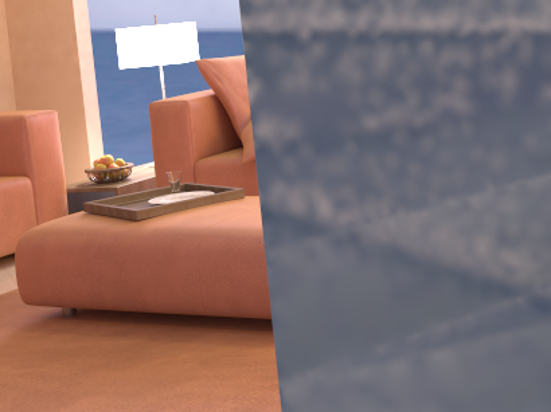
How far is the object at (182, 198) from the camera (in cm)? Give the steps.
Opposite edges: (148, 203), (210, 191)
True size ≈ 23.2 cm
Apparent size = √((210 − 148)² + (203 − 191)²) = 63 px
Focal length ≈ 1190 px
Distance from the camera = focal length × true size / apparent size = 1190 × 23.2 / 63 = 438.2 cm
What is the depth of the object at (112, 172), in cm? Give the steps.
Opposite edges: (85, 174), (132, 170)
True size ≈ 23.6 cm
Apparent size = √((132 − 85)² + (174 − 170)²) = 47 px
Distance from the camera = focal length × true size / apparent size = 1190 × 23.6 / 47 = 597.5 cm
